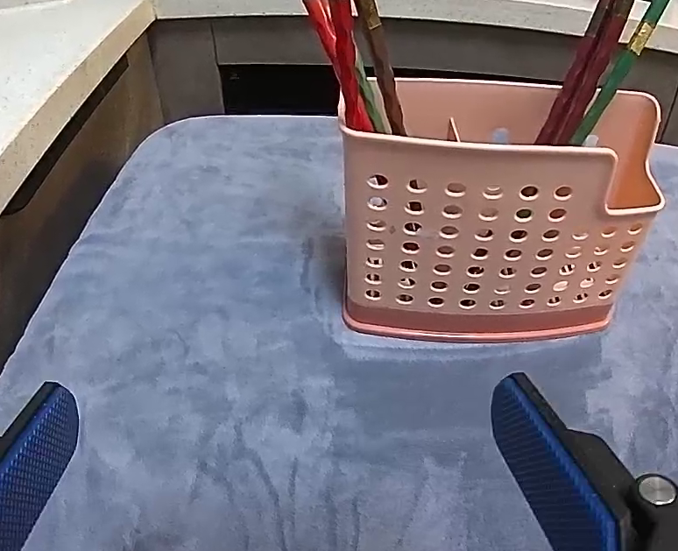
Query: Can you tell if the grey cloth seen at (260, 490) is closer to the camera than the spot at pixel (633, 524)? True or false?
Result: false
Query: how far away is the pink basket seen at (490, 237) from the grey cloth seen at (260, 490)
(Unit: m) Number only.
Result: 0.180
Query: Camera distance of the pink basket seen at (490, 237), in m? Number only.
Result: 0.275
Query: please estimate depth for the spot at pixel (256, 396)
(Unit: m) Number only.
Result: 0.310
Query: What is the distance between the camera and the spot at pixel (107, 462), in m? Number only.
Result: 0.275
Query: closer to camera: the spot at pixel (100, 521) or the spot at pixel (194, 20)?
Result: spot at pixel (100, 521)
